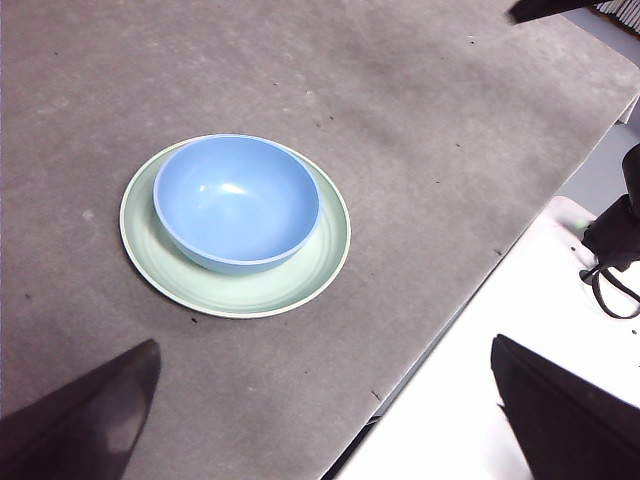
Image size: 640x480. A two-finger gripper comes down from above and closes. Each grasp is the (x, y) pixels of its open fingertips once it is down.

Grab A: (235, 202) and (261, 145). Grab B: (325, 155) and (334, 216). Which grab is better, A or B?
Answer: A

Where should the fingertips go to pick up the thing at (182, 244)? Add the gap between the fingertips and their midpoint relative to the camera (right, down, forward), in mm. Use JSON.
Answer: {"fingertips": [[125, 209], [207, 230]], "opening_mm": 70, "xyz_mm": [-138, -18, 391]}

